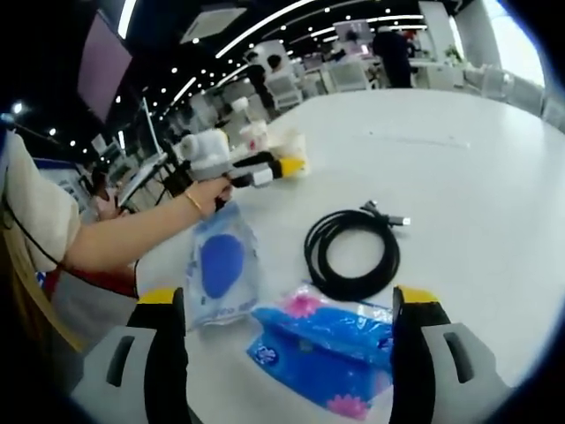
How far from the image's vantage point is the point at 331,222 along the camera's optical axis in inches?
8.85

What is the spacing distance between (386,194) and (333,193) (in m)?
0.083

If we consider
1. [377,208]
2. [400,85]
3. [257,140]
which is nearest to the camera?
[377,208]

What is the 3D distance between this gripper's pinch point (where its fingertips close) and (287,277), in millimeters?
83

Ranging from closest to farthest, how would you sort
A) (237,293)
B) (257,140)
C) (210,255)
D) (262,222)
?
(237,293) → (210,255) → (262,222) → (257,140)

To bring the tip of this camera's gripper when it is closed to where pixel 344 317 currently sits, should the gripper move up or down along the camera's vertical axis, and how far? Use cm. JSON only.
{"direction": "down", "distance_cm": 4.3}

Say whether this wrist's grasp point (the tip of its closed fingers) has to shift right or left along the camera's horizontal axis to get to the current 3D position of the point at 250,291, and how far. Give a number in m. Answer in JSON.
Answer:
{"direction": "left", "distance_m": 0.053}

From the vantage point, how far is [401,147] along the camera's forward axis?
0.999 feet

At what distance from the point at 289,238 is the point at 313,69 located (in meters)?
3.661

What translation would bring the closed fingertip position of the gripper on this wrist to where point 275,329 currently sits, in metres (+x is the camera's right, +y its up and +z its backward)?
(-0.020, -0.049, -0.009)

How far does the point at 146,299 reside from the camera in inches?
2.79

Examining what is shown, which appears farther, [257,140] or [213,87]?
[213,87]

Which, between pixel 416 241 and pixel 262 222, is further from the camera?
pixel 262 222

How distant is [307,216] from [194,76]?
216.11 inches

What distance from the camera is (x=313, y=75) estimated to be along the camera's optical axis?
9.371 ft

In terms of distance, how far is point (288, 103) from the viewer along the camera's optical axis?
2597 millimetres

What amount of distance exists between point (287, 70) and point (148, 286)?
298.1cm

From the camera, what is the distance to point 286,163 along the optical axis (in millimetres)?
295

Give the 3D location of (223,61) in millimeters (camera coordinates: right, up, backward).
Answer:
(-1724, 4038, -3763)

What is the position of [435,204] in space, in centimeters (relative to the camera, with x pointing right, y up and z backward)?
(19.6, 0.5, -18.9)

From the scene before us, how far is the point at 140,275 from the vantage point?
1.054 ft

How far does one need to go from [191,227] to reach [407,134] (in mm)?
526

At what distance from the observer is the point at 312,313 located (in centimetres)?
15.8

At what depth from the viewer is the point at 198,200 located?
258mm

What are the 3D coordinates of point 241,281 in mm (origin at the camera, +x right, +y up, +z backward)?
(-55, -90, -213)

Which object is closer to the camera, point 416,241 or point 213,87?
point 416,241

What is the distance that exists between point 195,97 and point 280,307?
547.6 centimetres
